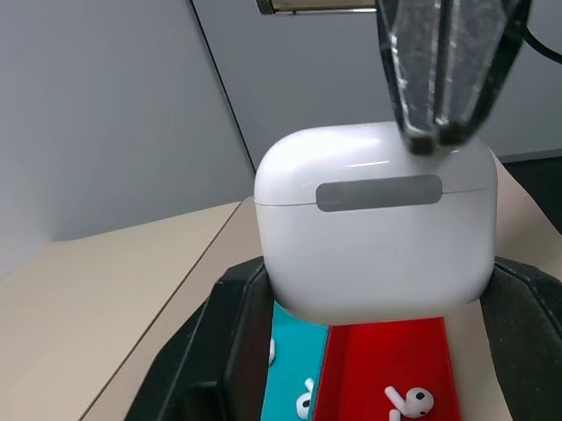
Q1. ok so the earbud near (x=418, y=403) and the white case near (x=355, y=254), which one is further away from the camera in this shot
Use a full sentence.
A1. In this photo, of the earbud near (x=418, y=403) and the white case near (x=355, y=254), the more distant one is the earbud.

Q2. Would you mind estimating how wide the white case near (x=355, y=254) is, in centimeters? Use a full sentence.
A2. Edge to edge, the white case near (x=355, y=254) spans 4.8 centimeters.

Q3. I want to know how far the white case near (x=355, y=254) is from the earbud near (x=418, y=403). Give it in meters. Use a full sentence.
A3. Taking depth into account, the white case near (x=355, y=254) and the earbud near (x=418, y=403) are 0.173 meters apart.

